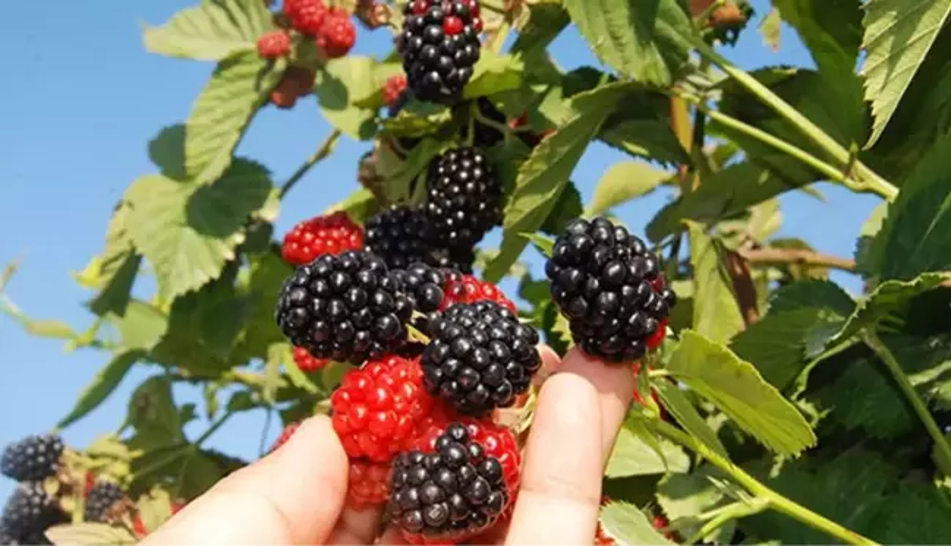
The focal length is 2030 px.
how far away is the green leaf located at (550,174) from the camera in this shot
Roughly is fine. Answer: 0.45 m from the camera.
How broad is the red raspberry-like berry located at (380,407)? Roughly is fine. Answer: Somewhere near 0.02 m.
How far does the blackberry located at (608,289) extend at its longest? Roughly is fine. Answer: It comes to about 0.03 m.
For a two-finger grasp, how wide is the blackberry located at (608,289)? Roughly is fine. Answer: Maybe 0.02 m.
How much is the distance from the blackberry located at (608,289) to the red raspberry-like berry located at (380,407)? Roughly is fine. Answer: About 0.05 m, straight-line.
